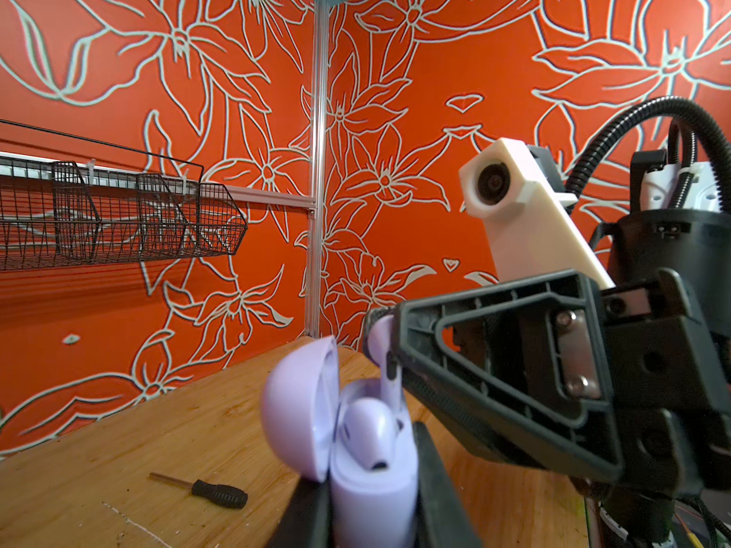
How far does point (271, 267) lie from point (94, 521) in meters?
0.582

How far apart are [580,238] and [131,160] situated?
2.243 feet

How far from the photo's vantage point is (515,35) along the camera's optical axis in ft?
2.145

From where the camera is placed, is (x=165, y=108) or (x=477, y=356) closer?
(x=477, y=356)

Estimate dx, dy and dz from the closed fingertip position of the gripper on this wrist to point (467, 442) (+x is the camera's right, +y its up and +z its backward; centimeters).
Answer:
(3.9, -1.4, -2.6)

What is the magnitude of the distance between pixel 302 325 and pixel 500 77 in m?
0.835

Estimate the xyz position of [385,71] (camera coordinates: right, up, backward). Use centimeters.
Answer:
(5.6, 51.7, -81.8)

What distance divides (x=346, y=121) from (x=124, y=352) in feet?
2.475

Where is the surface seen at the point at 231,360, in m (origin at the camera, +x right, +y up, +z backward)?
(-0.341, -0.204, -0.797)

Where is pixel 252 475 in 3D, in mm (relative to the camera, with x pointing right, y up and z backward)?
(-158, -264, -443)

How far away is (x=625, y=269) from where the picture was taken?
0.176 meters

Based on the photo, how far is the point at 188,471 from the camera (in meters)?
0.444

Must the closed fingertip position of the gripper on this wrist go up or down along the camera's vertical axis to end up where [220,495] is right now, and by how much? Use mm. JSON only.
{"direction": "down", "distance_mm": 210}

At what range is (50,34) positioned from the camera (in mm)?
445

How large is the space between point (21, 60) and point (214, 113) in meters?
0.287

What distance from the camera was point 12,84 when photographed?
424mm

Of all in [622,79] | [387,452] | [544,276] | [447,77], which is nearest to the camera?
[387,452]

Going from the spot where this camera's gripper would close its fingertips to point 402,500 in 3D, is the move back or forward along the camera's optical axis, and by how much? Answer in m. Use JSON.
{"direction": "back", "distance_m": 0.032}

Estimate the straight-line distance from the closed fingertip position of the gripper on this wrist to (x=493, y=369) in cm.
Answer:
6.3

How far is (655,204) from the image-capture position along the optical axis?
29.9cm

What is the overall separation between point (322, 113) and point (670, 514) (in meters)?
1.036

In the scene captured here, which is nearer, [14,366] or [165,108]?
[14,366]

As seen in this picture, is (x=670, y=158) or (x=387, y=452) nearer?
(x=387, y=452)

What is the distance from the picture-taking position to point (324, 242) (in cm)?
98.9

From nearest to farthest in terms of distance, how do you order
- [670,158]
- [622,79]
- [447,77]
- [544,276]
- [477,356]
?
[544,276] → [477,356] → [670,158] → [622,79] → [447,77]

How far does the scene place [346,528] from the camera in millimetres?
65

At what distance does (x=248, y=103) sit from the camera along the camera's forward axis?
736 millimetres
